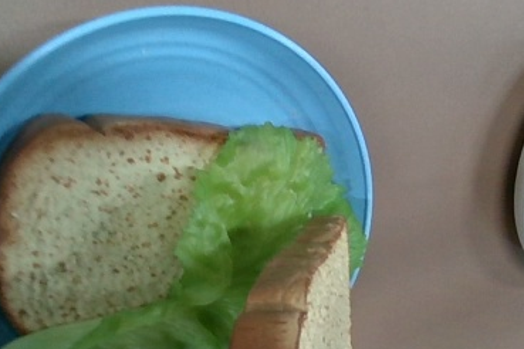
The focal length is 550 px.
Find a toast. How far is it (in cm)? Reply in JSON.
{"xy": [90, 193], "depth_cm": 22.7}
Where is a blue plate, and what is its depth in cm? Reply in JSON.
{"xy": [185, 63], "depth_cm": 23.7}
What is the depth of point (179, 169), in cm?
24.2
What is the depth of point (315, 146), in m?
0.278
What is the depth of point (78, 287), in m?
0.238
